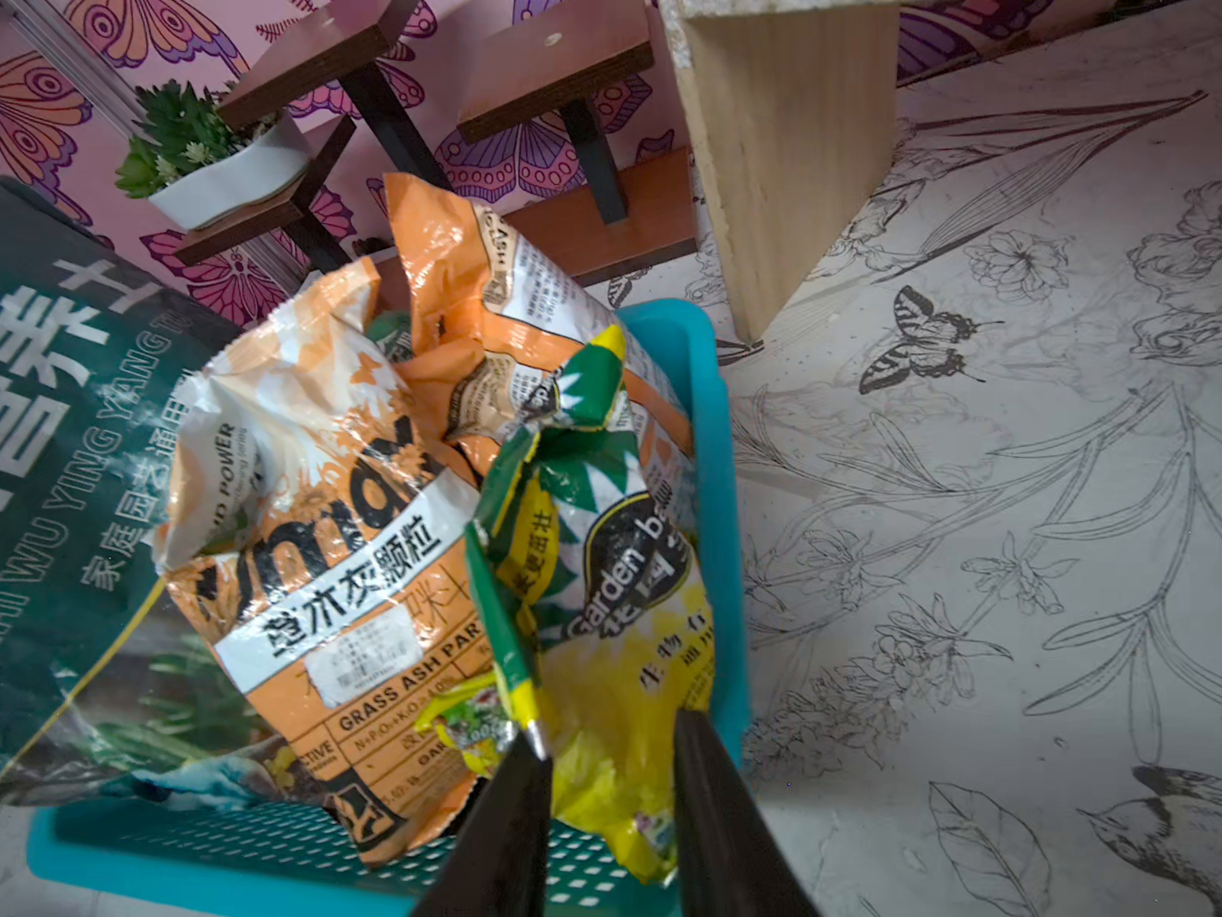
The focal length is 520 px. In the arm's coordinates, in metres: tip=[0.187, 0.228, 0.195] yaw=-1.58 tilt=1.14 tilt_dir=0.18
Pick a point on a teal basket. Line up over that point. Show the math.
Teal basket: at (268, 857)
Spot straight below the gripper: (769, 816)
Gap right in the image ~ -0.193 m
Gap up in the image ~ -0.017 m
Image right, in the arm's axes = (cos(yaw), sin(yaw)) = (cos(-1.58), sin(-1.58)) = (-0.009, -1.000)
Image up, in the arm's axes = (-sin(yaw), cos(yaw)) = (1.000, -0.009)
Move = gap right * image right + gap up * image up = -0.193 * (-0.009, -1.000) + (-0.017) * (1.000, -0.009) = (-0.015, 0.193) m
New position = tip + move = (0.187, 0.228) + (-0.015, 0.193) = (0.172, 0.421) m
Distance to move = sqrt((-0.015)**2 + 0.193**2) = 0.194 m
Lined up before the move (within 0.02 m)? 0.194 >= 0.02, so no
